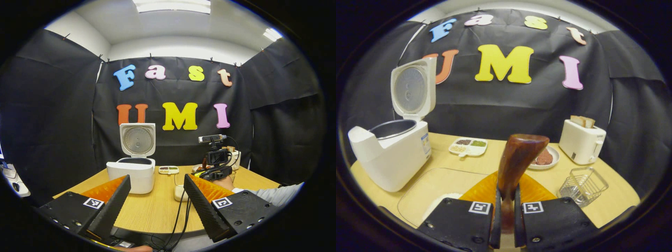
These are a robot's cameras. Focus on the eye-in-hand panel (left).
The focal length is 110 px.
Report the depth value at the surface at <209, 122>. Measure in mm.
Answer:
Depth: 1034 millimetres.
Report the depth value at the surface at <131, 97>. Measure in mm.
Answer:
Depth: 1019 millimetres.
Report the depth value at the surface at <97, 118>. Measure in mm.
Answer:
Depth: 932 millimetres.
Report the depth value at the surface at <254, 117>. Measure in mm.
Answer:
Depth: 919 millimetres.
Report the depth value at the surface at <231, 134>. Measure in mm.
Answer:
Depth: 992 millimetres.
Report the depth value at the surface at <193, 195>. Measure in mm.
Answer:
Depth: 102 millimetres.
